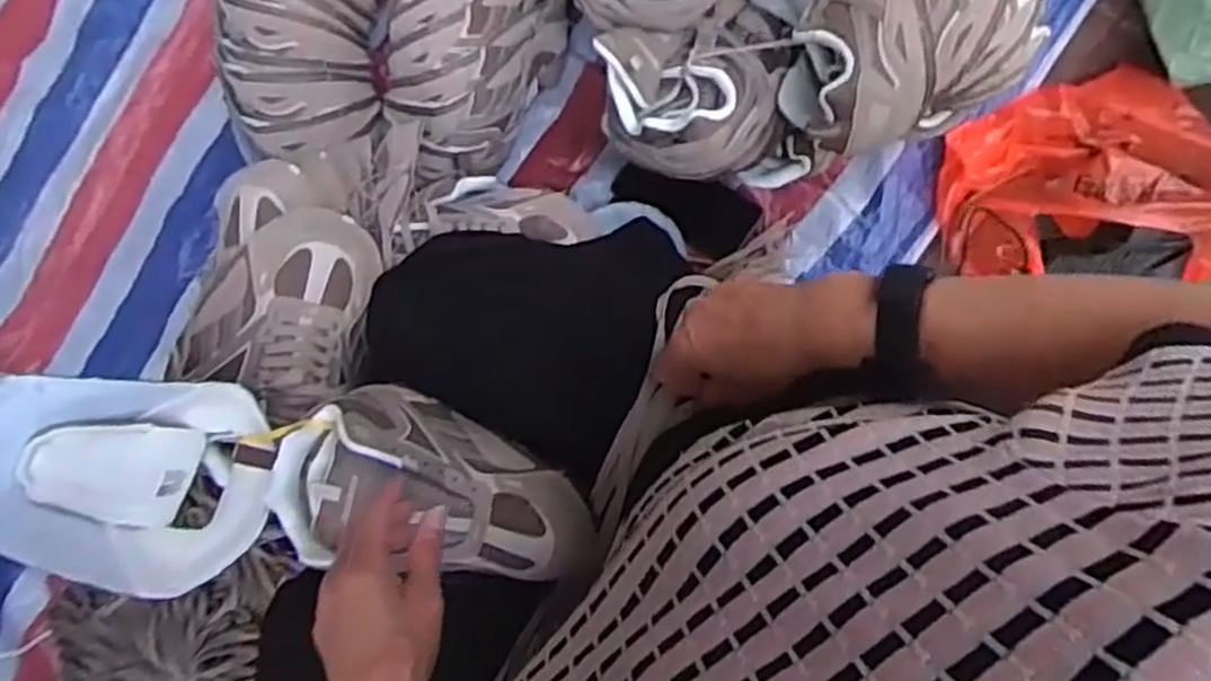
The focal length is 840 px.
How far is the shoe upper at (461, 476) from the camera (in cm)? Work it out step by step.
Edges: (269, 498), (591, 516)
Actual span ~ 23.6 cm
Apparent span = sqrt((591 - 269)**2 + (516 - 498)**2) = 323 px
Depth = focal length * actual span / apparent span = 840 * 23.6 / 323 = 61.4 cm
